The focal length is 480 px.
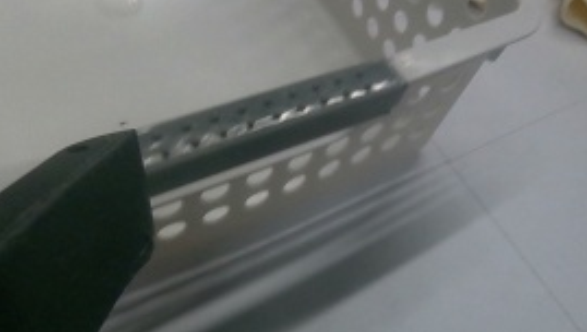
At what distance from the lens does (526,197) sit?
206 mm

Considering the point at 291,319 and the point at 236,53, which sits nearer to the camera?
the point at 291,319

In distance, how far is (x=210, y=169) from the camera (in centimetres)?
11.0

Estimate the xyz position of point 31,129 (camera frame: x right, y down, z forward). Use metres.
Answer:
(-0.103, -0.014, 0.203)

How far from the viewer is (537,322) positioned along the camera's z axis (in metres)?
0.173

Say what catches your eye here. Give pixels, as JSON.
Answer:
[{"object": "basket", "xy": [352, 136]}]

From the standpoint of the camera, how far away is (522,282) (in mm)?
182

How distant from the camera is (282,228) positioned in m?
0.187

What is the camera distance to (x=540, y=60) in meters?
0.261

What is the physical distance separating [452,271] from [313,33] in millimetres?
139

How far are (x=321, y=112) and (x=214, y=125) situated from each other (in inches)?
0.96

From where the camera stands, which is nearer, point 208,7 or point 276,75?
point 276,75

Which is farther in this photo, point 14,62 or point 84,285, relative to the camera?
point 14,62

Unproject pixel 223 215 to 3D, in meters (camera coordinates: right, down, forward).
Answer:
(-0.023, 0.017, 0.166)

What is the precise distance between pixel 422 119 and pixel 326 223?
0.056 m

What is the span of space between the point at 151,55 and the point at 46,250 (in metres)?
0.182

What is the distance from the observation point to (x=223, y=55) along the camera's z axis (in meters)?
0.236

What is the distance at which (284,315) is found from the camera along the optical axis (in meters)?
0.168
